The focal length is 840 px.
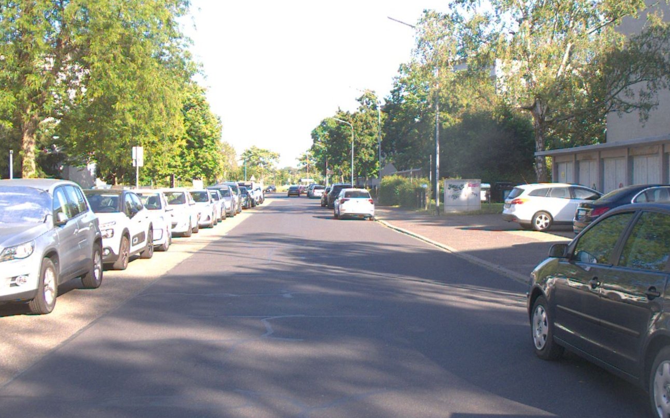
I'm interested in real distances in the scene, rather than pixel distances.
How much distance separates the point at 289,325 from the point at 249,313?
976mm

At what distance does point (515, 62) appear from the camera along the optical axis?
124ft

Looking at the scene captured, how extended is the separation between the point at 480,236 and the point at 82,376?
1927 cm

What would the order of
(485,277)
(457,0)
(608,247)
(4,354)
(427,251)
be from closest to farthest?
1. (608,247)
2. (4,354)
3. (485,277)
4. (427,251)
5. (457,0)

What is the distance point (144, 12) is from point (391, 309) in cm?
2586

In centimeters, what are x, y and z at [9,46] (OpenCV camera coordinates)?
(-1411, -673, 3607)

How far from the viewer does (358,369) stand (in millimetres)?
7075

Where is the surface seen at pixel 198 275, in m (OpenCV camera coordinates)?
(-2.36, 1.09, 14.48)

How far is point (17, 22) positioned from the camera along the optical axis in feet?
110

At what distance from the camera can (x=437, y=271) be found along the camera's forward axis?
1518 cm

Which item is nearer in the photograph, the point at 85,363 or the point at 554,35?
the point at 85,363

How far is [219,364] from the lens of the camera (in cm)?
722

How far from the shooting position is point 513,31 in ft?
137

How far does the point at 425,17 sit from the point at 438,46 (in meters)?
7.17

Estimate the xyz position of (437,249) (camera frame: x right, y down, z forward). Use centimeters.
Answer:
(253, 95, 2084)

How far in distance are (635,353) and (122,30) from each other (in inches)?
1245

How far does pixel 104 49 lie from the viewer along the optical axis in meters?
33.9

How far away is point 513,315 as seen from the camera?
1017 centimetres

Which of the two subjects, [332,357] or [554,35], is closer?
[332,357]

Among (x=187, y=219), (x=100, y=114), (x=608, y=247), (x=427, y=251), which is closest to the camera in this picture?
(x=608, y=247)

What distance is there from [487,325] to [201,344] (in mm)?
3236

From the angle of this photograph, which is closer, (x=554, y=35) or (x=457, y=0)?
(x=554, y=35)

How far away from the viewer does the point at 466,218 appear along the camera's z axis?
35.5 metres
